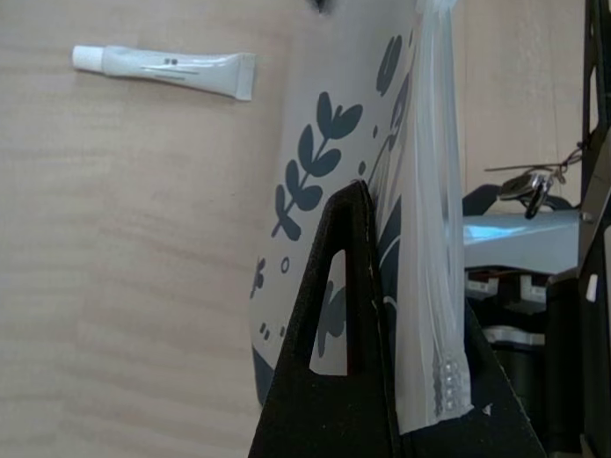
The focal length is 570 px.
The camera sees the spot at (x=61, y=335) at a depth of 8.2 inches.
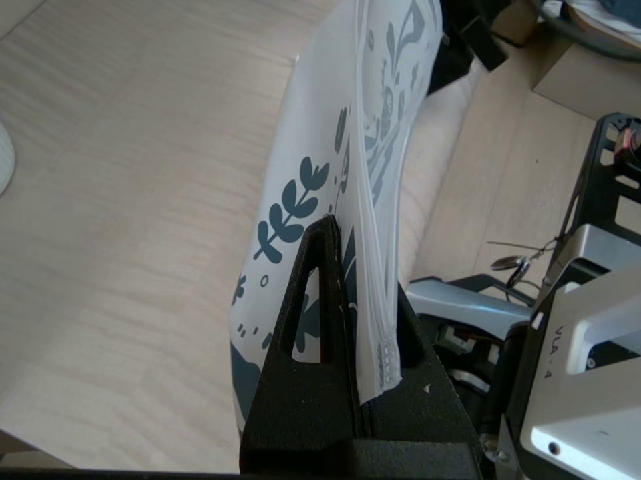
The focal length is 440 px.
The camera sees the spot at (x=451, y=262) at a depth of 45.7 inches.
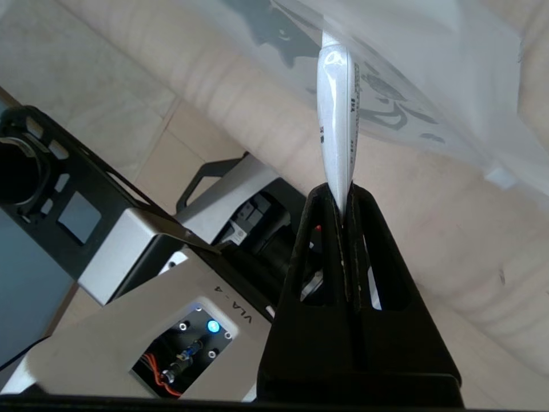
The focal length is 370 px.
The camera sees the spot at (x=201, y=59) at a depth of 10.2 inches.
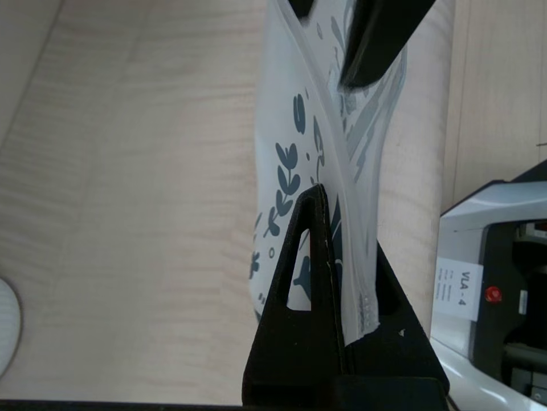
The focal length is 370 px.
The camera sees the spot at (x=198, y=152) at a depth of 11.1 inches.
